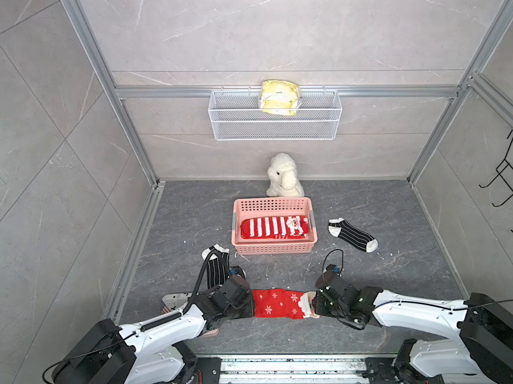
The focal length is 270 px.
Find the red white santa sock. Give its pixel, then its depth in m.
(274, 227), 1.022 m
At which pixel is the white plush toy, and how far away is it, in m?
(281, 173), 0.995 m
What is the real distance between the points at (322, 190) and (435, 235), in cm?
48.8
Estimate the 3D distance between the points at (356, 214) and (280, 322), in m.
0.531
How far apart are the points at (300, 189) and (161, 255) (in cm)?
57.9
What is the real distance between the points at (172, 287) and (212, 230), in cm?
25.7
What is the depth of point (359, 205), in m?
1.136
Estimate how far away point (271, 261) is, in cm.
97.4
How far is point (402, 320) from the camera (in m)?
0.552
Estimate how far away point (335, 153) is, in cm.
117.4
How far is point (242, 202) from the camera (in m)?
1.057
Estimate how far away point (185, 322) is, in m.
0.556
